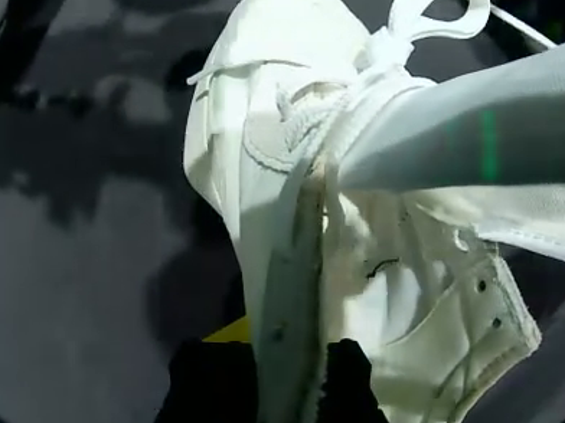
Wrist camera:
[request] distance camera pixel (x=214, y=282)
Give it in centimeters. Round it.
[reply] 21
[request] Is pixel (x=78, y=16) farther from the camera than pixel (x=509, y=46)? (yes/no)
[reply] no
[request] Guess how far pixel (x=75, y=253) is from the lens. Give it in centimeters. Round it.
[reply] 20
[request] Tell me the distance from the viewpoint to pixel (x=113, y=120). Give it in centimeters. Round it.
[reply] 22
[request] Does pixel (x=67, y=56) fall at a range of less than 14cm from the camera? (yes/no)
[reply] no
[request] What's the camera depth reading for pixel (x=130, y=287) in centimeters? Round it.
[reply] 21
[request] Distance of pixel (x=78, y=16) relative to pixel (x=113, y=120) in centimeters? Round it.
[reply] 17
